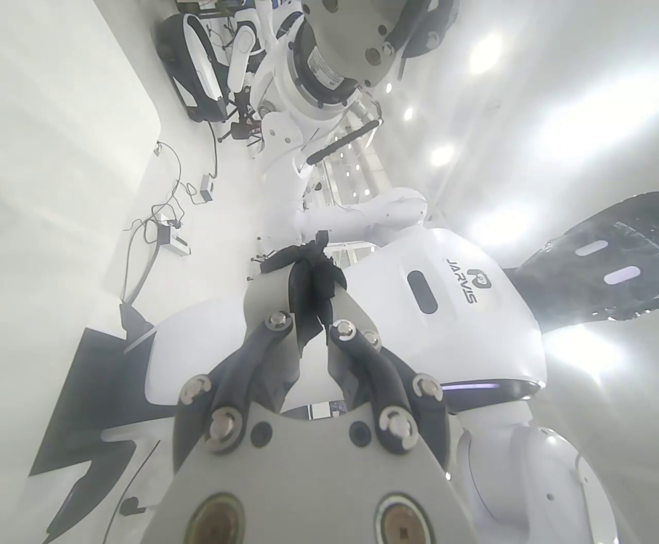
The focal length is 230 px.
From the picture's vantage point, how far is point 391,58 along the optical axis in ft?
0.516

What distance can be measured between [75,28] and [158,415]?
652mm

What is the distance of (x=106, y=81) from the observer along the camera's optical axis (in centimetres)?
41.6

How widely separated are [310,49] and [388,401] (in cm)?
24.5

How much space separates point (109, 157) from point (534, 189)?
4.503m

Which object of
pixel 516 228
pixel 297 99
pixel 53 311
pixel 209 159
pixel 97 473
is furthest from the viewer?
pixel 516 228

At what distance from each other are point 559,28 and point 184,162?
4481 millimetres

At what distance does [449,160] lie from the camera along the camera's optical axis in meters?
4.389

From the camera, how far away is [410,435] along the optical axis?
0.057 m

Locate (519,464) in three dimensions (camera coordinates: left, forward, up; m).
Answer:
(-0.236, 0.267, -0.226)

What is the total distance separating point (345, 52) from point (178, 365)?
1.478 ft

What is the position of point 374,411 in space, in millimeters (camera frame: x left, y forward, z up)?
(-16, 64, -40)

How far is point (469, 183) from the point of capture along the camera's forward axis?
4.074m

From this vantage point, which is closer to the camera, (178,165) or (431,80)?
(178,165)

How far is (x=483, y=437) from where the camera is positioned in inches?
12.57

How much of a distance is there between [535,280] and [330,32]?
0.478 metres

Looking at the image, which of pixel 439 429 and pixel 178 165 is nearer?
pixel 439 429

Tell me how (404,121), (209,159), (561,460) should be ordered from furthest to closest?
(404,121), (209,159), (561,460)

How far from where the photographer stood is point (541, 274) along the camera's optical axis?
1.292 feet

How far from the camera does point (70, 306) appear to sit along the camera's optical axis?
301 millimetres

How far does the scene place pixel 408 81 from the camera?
4979 millimetres

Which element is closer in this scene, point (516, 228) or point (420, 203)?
point (420, 203)

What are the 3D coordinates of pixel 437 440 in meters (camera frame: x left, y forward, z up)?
(-0.033, 0.062, -0.046)
